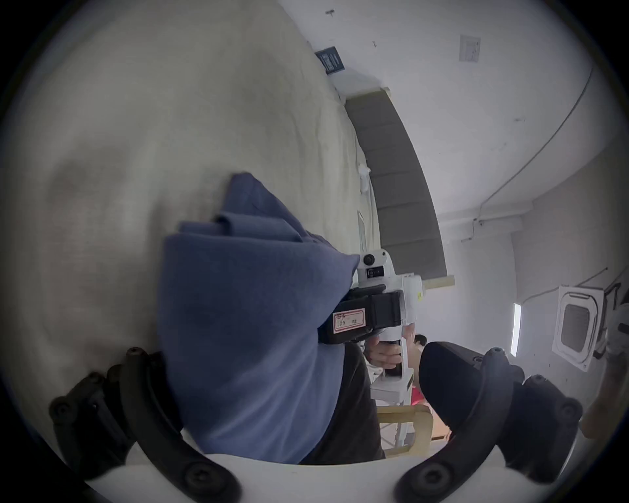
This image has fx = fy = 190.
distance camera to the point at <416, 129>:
127.8 cm.
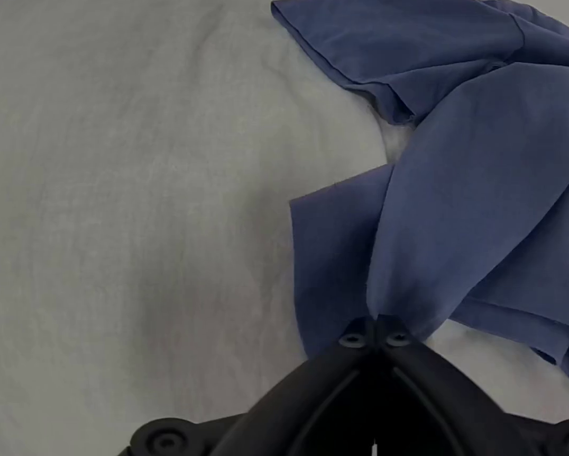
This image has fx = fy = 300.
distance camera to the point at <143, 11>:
22.6 cm.
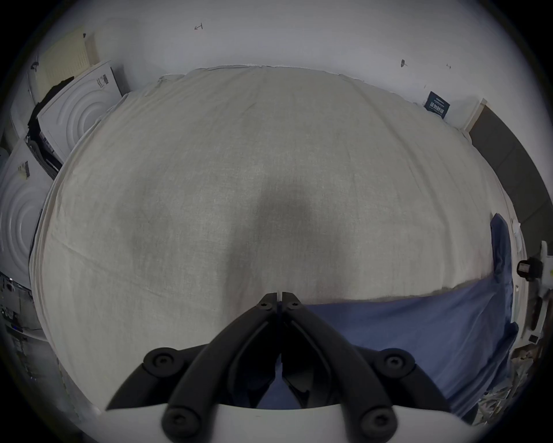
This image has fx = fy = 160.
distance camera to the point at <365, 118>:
25.0 cm.
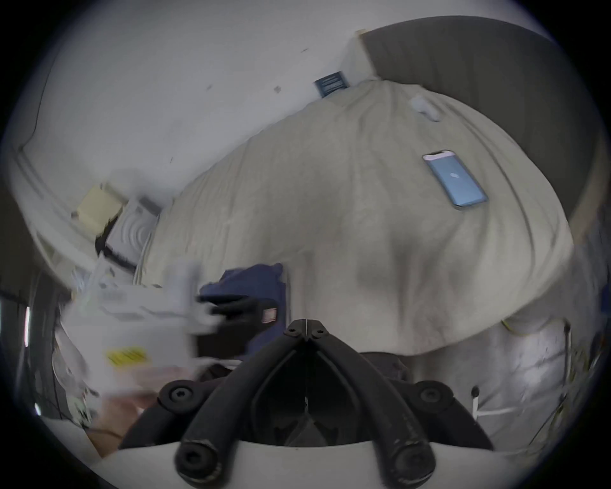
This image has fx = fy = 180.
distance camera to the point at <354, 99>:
57.4 cm.
